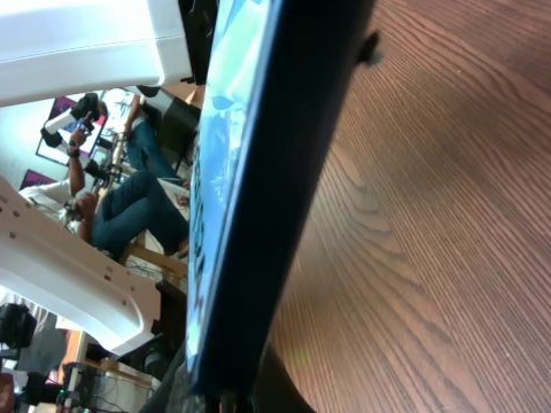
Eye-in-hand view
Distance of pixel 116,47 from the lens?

17.6cm

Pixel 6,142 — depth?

310.4cm

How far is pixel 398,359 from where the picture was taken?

31.3cm

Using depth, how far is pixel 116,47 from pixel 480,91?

31.2cm

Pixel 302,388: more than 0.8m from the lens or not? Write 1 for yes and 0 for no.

0

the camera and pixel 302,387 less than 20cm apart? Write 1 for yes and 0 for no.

0

